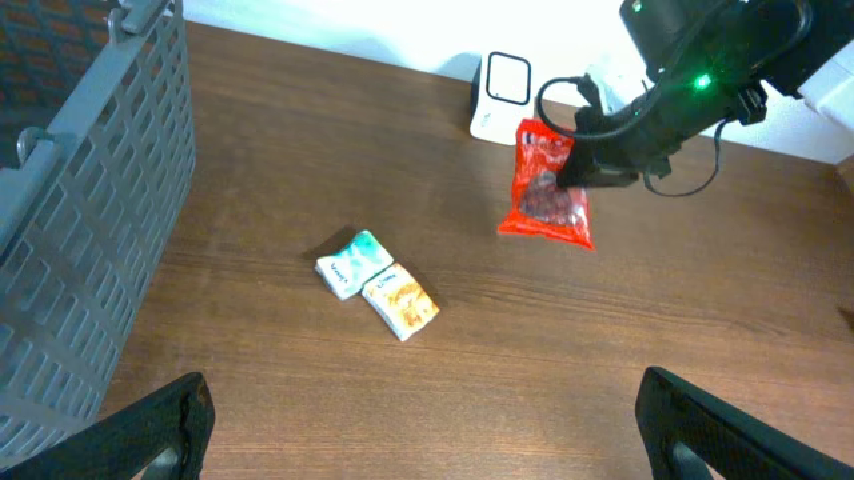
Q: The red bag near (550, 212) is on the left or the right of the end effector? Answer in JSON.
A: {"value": "right"}
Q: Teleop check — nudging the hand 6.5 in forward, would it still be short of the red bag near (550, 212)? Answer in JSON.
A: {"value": true}
